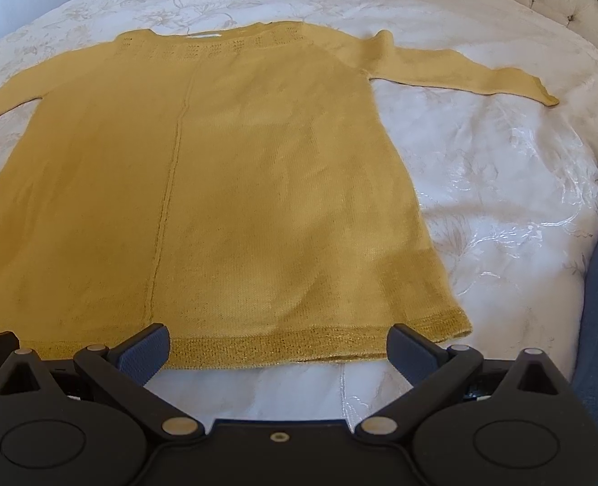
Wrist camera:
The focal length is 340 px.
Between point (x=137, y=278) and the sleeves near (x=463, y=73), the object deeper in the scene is the sleeves near (x=463, y=73).
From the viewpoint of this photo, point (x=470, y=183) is 283 millimetres away.
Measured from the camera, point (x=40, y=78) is 349 millimetres away.
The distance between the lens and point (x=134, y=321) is 180 millimetres.
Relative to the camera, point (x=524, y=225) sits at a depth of 253 millimetres.
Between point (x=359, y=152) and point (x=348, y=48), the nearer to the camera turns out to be point (x=359, y=152).
